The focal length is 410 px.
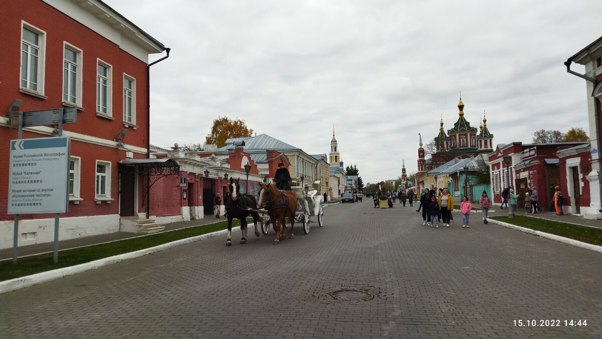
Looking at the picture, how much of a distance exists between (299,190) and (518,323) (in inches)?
427

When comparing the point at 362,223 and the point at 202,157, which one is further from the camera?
the point at 202,157

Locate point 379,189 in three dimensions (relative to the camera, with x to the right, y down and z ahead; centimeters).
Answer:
(866, 217, 4497)

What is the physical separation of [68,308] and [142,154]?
13.7 meters

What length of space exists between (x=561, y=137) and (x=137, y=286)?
235 feet

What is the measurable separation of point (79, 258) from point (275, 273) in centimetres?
514

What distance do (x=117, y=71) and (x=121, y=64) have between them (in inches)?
18.1

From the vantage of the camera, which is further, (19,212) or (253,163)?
(253,163)

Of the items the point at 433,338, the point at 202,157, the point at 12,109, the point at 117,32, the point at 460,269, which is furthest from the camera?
the point at 202,157

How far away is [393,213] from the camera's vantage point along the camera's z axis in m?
30.6

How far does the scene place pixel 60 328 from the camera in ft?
16.2

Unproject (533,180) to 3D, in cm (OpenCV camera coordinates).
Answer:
(1563, 74, 2728)

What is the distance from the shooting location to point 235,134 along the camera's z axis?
58.2 m

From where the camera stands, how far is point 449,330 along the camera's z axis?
4594mm

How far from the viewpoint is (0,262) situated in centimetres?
909

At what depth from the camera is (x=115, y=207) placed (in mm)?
16578

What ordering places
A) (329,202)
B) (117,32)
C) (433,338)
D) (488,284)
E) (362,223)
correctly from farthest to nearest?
(329,202), (362,223), (117,32), (488,284), (433,338)

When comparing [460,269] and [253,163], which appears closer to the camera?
[460,269]

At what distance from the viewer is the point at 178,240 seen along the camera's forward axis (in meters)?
13.3

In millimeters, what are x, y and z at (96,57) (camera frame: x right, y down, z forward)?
(-7961, -4357, 15773)

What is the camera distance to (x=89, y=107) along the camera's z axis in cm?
1523

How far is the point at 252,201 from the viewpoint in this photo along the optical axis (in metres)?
13.2

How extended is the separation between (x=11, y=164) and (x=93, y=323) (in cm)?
606
